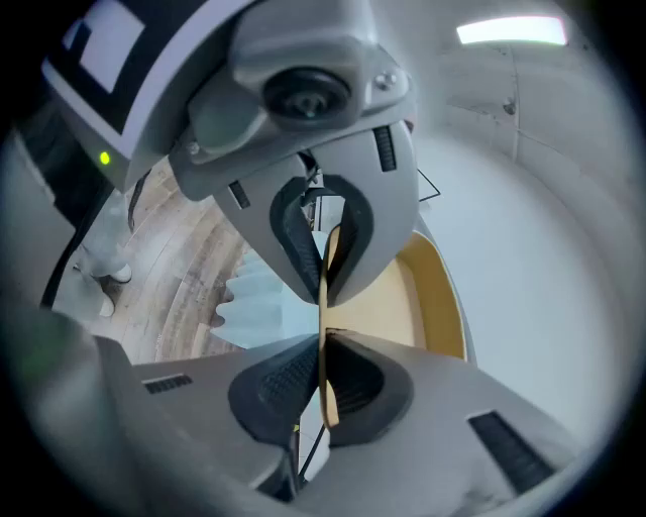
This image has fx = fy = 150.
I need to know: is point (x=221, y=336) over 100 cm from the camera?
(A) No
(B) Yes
A

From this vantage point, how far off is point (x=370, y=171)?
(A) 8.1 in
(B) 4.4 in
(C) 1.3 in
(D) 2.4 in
D

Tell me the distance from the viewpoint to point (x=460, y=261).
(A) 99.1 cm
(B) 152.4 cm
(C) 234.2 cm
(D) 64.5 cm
A

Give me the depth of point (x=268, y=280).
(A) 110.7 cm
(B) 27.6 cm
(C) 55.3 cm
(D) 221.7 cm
C

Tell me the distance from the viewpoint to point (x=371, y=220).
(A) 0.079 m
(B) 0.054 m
A

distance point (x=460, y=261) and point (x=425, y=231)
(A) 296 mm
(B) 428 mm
B

